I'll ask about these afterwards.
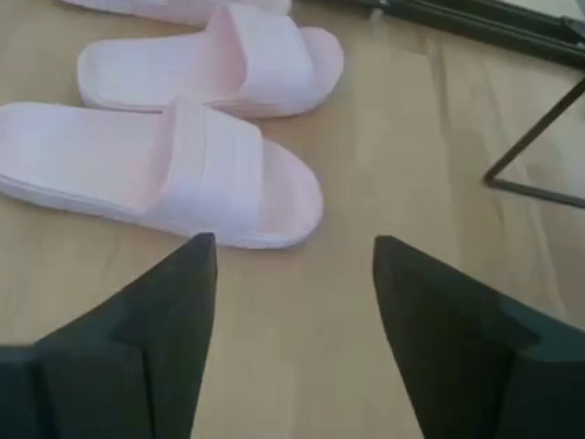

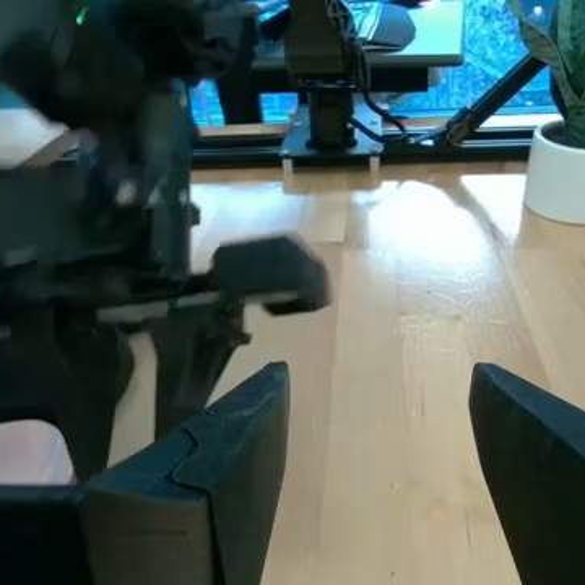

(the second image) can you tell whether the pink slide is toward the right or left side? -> Left
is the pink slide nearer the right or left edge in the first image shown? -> Left
